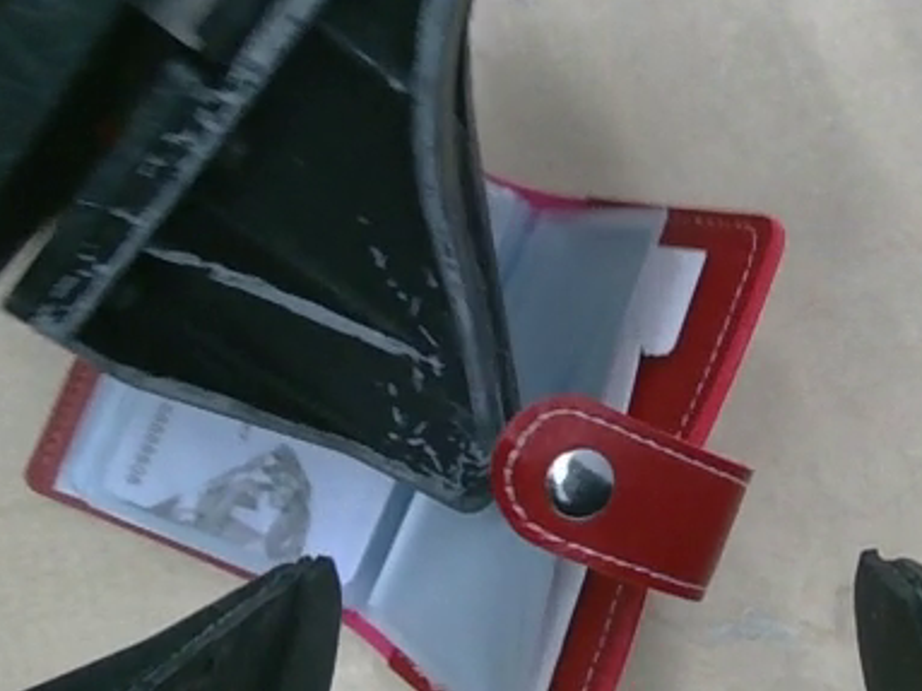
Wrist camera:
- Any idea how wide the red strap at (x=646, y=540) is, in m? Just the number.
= 0.02
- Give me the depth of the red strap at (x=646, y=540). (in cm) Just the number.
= 14
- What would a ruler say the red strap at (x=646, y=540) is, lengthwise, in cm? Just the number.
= 3
